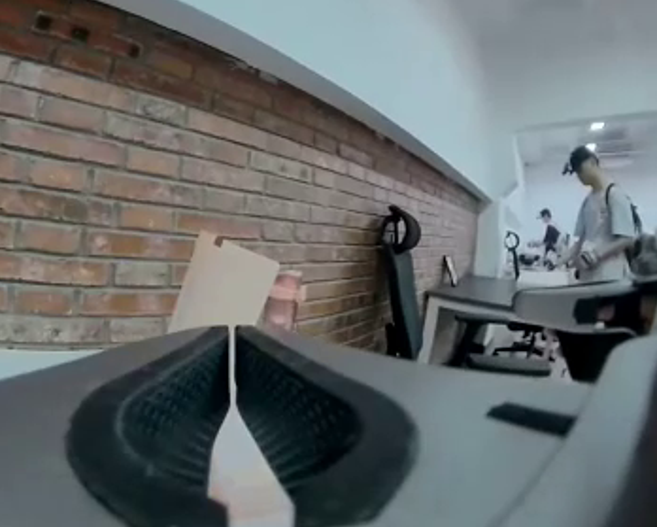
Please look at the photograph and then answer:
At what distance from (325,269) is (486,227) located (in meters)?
2.330

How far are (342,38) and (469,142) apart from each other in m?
1.445

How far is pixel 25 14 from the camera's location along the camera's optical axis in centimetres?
17.3

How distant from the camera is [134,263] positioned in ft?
1.546

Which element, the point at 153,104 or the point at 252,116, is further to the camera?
the point at 252,116

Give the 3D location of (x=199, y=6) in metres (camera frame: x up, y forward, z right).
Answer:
(0.455, 0.333, -0.201)

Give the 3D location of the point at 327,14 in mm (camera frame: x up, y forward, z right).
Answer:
(670, 610, 49)

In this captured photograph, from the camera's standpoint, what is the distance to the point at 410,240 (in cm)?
102.7

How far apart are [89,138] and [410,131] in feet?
3.483

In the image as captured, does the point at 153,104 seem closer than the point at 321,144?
Yes

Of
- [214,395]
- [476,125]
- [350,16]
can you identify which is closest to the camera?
[214,395]

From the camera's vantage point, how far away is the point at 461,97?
66.50 inches

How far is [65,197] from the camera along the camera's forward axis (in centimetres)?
33.9

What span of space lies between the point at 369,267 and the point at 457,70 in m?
1.518

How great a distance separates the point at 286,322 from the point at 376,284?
62.1 cm

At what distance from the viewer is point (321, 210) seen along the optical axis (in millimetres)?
890

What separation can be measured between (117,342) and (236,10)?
28.65 inches

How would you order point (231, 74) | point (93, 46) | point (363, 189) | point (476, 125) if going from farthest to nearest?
1. point (476, 125)
2. point (363, 189)
3. point (231, 74)
4. point (93, 46)

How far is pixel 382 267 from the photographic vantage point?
124.6 centimetres

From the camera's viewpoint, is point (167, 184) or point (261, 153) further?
point (261, 153)

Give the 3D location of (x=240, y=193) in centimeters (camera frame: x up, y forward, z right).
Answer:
(16.3, 64.1, -20.4)

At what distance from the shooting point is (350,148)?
0.972 m

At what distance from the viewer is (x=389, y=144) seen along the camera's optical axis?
120.3 cm
